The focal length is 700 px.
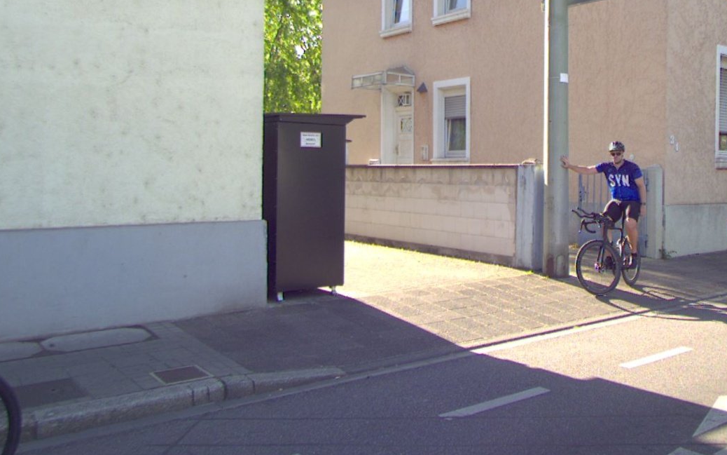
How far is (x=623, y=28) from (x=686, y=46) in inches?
45.4

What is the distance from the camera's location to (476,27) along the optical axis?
603 inches

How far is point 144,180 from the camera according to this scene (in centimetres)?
669

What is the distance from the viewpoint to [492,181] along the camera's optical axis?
34.1ft

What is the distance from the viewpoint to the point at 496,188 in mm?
10311

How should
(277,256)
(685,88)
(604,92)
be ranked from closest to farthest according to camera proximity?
(277,256)
(685,88)
(604,92)

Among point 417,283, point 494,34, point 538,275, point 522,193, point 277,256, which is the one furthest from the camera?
point 494,34

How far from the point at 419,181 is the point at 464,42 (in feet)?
17.4

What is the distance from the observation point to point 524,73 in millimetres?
14207

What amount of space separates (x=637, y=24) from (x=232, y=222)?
28.2 feet

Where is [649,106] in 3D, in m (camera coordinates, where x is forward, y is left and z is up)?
(11.82, -5.09, 2.05)

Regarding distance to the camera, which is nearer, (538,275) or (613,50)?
(538,275)

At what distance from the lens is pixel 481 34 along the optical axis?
49.7 feet

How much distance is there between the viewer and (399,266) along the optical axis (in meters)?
9.88

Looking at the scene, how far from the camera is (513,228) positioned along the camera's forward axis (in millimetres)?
10073

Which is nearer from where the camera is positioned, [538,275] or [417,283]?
[417,283]

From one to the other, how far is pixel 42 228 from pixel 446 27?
39.1ft

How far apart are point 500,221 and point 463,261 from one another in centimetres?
80

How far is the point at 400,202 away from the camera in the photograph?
1232cm

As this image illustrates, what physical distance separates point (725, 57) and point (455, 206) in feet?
21.4

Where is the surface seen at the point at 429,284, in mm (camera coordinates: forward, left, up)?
(8555, -819, -663)

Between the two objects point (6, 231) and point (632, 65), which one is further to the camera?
point (632, 65)

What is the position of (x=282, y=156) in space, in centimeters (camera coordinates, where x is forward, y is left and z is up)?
(752, 85, 73)
